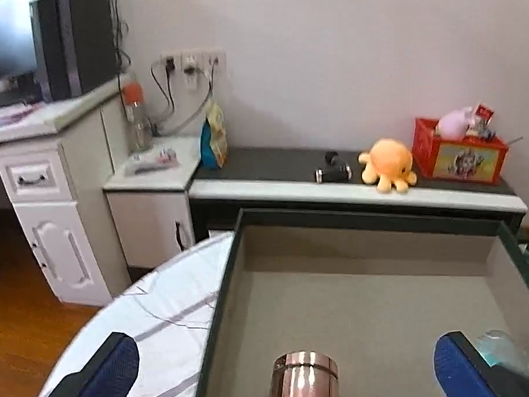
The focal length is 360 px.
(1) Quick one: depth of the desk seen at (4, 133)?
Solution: 789 millimeters
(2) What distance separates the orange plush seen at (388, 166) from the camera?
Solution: 1103 millimeters
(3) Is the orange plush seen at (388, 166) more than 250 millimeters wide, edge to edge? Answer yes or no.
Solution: no
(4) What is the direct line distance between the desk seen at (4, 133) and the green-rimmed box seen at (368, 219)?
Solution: 1045 millimeters
